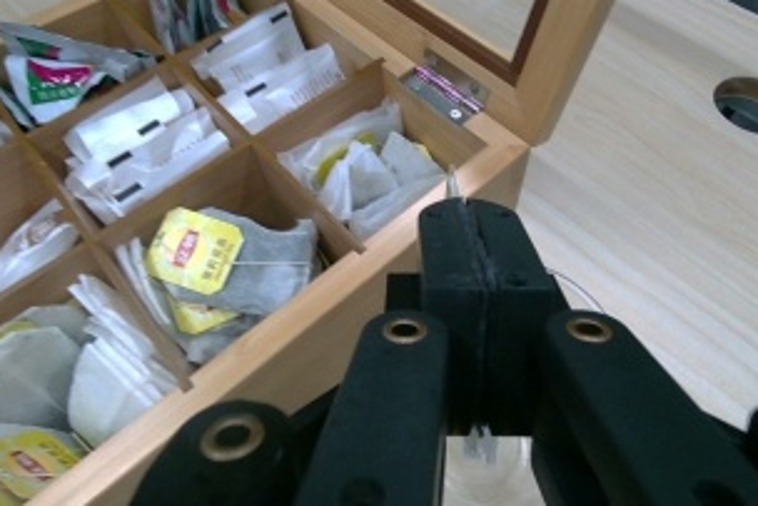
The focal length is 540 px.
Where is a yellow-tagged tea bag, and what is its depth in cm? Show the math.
Position in the image: (198, 240)
Opposite edges: (155, 238), (230, 263)
Size in the image = sqrt((230 - 155)^2 + (263 - 238)^2) = 79 px
Physical size ≈ 3.1 cm
Depth = focal length * physical size / size in the image = 540 * 3.1 / 79 = 21.2 cm
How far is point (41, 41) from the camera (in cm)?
24.9
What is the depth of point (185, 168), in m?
0.214
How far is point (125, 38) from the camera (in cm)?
29.5
